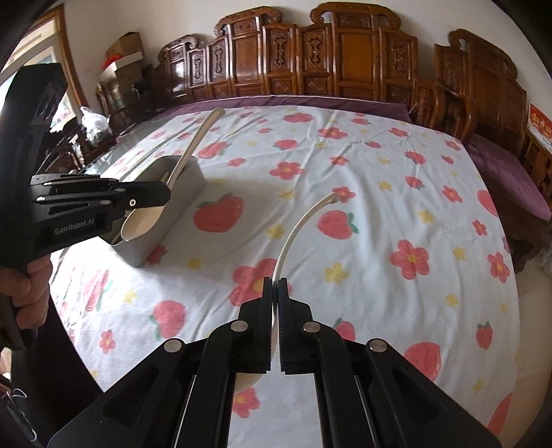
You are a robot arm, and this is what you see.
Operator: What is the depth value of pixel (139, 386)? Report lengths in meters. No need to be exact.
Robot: It's 0.05 m away.
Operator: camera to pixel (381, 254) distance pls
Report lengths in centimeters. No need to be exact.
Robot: Roughly 23 cm.
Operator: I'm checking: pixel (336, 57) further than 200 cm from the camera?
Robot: No.
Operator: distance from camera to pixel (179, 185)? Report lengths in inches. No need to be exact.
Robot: 12 in or so.
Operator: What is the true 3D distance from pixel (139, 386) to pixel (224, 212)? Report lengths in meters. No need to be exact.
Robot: My estimate is 0.28 m.
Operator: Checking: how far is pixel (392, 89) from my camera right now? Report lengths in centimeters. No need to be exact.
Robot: The depth is 82 cm.
